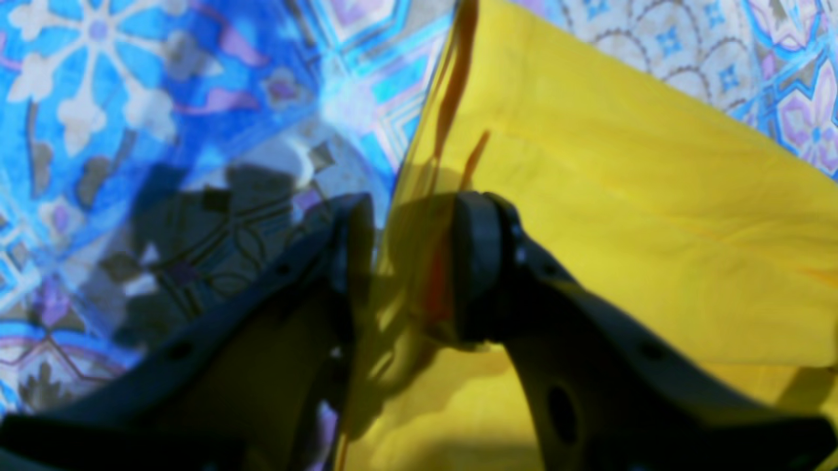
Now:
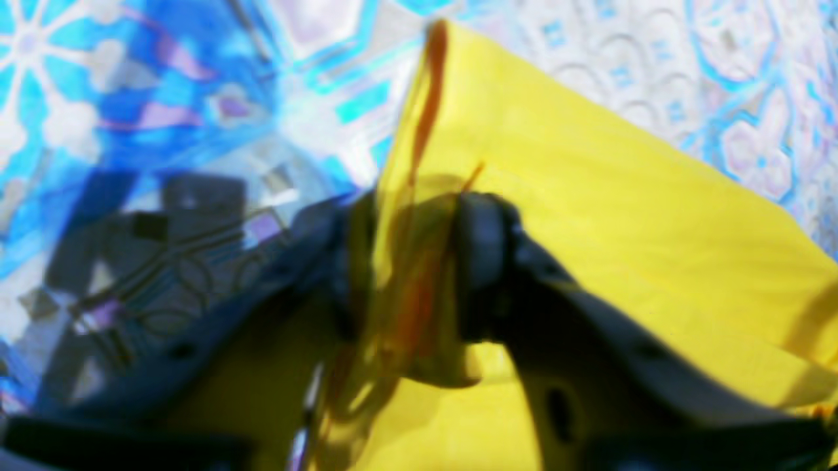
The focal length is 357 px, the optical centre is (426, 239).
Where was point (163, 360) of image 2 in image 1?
on the gripper
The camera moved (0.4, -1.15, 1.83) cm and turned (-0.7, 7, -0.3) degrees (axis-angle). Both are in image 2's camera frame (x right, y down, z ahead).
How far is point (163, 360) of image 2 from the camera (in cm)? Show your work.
In image 1: it moves with the camera, so can't triangulate
Depth ~ 5.9 cm
